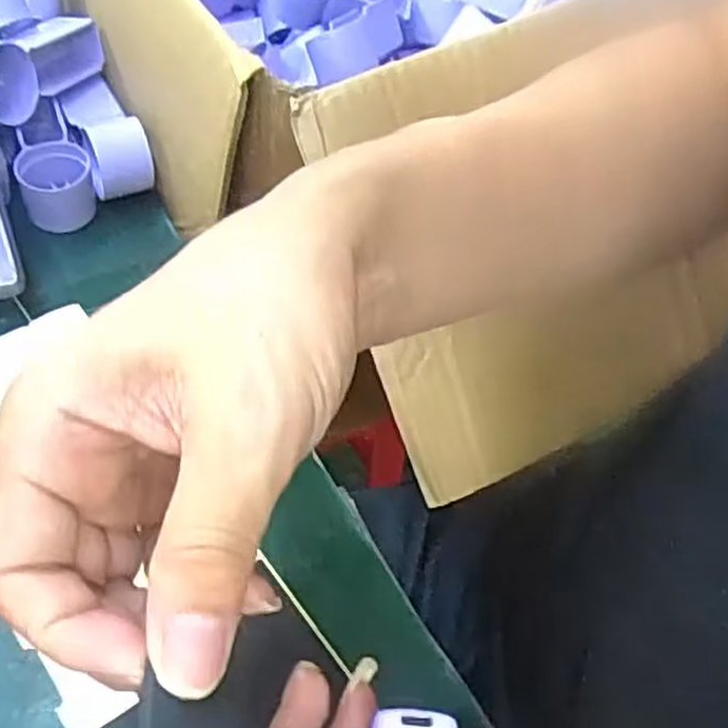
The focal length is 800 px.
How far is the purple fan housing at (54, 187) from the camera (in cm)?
44.0
